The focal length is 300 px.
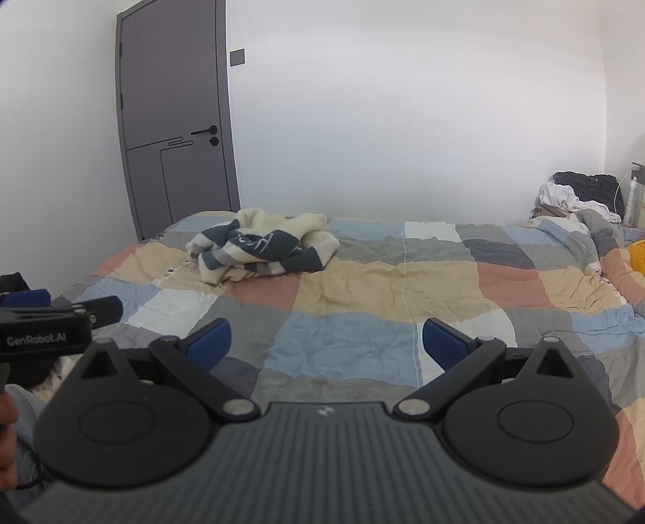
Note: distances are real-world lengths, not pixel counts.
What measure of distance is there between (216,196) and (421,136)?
3.786 ft

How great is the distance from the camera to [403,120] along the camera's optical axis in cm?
128.3

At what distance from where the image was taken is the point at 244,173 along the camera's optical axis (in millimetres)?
1549

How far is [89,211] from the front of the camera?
1454mm

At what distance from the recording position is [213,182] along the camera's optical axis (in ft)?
5.269

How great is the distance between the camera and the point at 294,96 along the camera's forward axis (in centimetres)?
133.5

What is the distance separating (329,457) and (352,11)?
159.3 centimetres

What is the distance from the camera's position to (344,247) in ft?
2.778

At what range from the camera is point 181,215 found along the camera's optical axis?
5.728 ft

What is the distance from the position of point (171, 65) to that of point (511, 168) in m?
1.968

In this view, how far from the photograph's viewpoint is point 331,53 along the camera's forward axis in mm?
1213

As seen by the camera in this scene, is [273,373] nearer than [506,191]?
Yes

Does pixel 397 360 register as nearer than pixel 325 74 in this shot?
Yes

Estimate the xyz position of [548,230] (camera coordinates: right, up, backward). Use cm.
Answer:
(75.6, 7.3, -83.0)

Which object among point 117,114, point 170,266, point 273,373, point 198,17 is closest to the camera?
point 273,373

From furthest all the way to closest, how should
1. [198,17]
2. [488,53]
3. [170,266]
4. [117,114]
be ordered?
[117,114] > [198,17] > [488,53] > [170,266]

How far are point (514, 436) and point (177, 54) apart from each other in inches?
78.19

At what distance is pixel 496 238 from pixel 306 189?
969 millimetres

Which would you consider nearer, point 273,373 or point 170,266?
point 273,373

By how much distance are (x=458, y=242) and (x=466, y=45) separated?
3.264ft

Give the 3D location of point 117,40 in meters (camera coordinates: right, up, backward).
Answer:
(-1.492, 1.499, -1.320)

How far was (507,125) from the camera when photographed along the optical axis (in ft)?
3.805

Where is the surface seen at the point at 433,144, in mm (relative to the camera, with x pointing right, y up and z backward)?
(491, 501, -1293)
